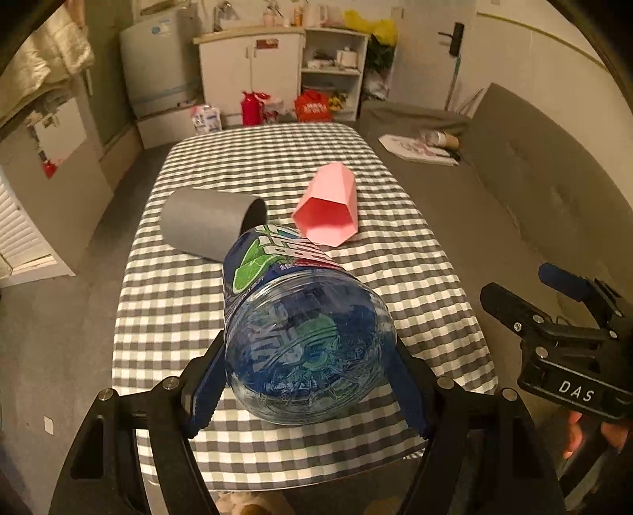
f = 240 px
### How much distance separates the camera from point <498, 148>? In cm, please. Format: JSON
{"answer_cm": 67.8}

### What's the range from the camera to point <378, 276>? In cm, please. Format: JSON
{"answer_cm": 25.1}

### If I'm looking through this camera, how far away is point <341, 324>? In cm, please. Format: JSON
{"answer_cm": 8.7}

